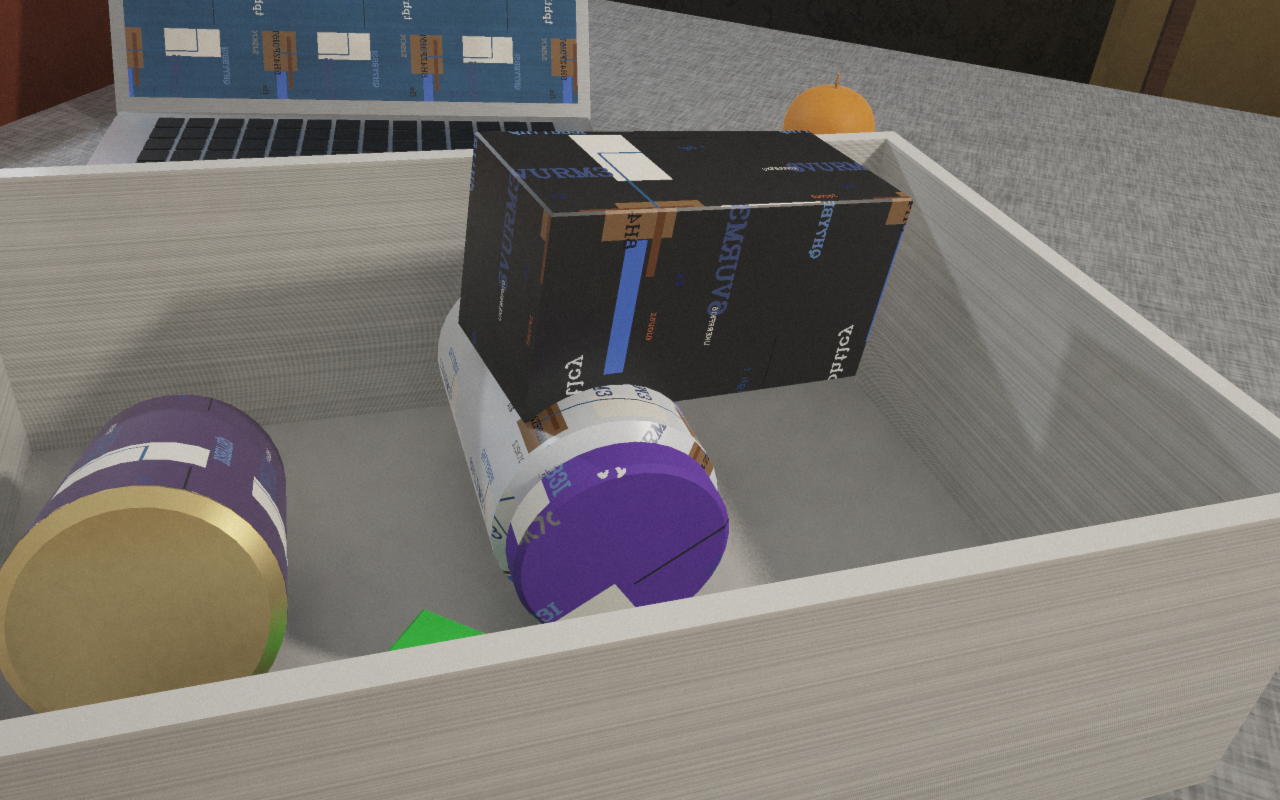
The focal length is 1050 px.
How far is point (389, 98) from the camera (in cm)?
73.5
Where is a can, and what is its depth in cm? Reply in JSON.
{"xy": [151, 561], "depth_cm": 24.8}
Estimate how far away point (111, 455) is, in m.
0.281
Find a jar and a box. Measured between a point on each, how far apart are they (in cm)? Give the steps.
Jar: pixel (586, 491), depth: about 30.3 cm
Box: pixel (671, 261), depth: about 31.8 cm
Offset across the image: about 7.3 cm
Depth offset = 31.8 - 30.3 = 1.5 cm
Total distance = sqrt(offset across the image^2 + depth offset^2) = sqrt(7.3^2 + 1.5^2) = 7.5 cm
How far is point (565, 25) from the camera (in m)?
0.752
